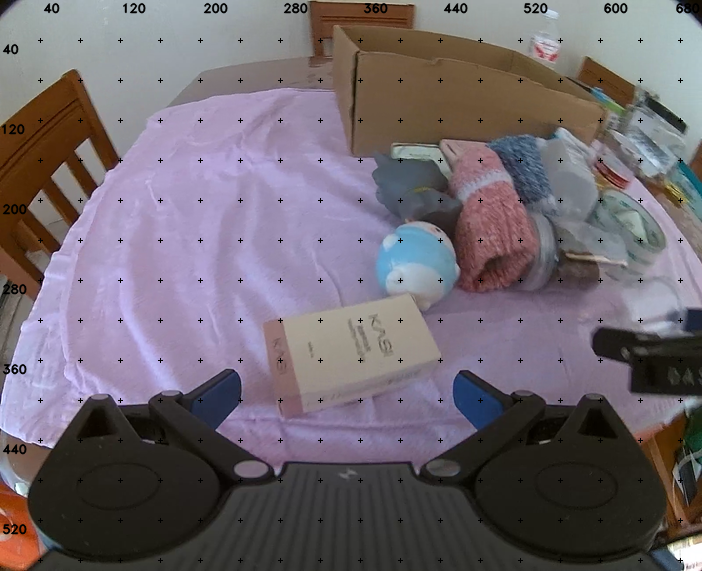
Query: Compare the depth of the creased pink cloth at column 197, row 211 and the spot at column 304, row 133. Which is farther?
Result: the spot at column 304, row 133
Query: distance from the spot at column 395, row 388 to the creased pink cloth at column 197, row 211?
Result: 200 mm
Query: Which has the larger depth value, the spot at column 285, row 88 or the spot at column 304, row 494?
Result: the spot at column 285, row 88
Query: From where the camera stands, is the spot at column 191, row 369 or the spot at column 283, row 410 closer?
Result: the spot at column 283, row 410
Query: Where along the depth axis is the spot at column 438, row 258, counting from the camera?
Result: 160 mm
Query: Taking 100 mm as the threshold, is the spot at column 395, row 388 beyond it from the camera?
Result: yes
